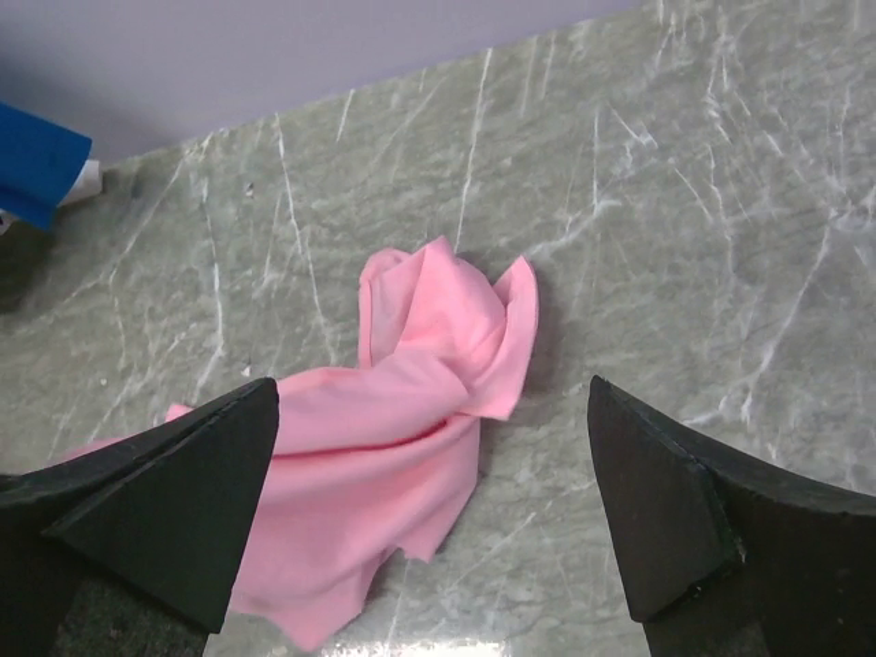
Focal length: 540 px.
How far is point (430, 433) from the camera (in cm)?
41.1
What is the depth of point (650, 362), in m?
0.414
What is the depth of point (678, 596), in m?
0.089
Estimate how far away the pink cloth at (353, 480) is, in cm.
42.4
